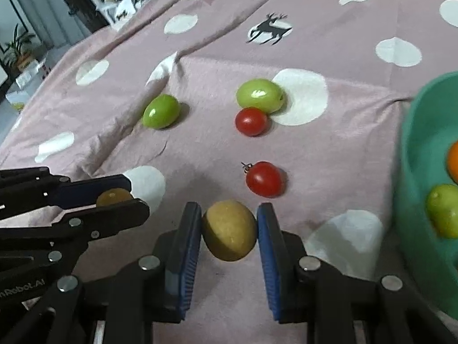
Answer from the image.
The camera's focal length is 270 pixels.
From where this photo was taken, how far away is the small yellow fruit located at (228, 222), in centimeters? 10.9 centimeters
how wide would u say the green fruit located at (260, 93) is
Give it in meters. 0.032 meters
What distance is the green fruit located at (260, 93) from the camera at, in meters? 0.272 meters
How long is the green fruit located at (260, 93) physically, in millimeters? 50 millimeters
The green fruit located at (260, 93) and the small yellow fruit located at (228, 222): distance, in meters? 0.185 meters
